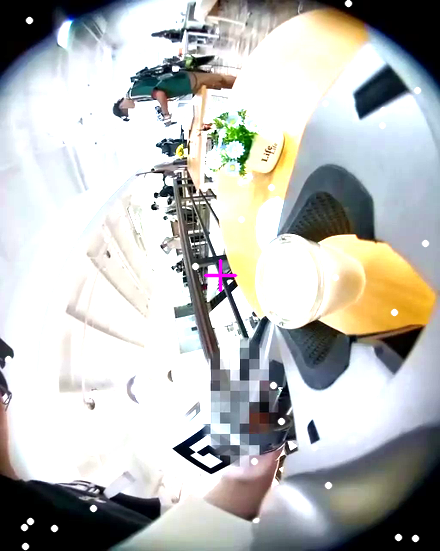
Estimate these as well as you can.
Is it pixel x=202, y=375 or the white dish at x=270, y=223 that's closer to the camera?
The white dish at x=270, y=223

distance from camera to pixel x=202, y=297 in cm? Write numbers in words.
Seventy-eight centimetres

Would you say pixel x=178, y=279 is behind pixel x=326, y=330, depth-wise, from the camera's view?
Yes

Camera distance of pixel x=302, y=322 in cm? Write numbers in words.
Six centimetres

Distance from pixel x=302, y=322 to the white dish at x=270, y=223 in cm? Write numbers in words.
Thirty-three centimetres

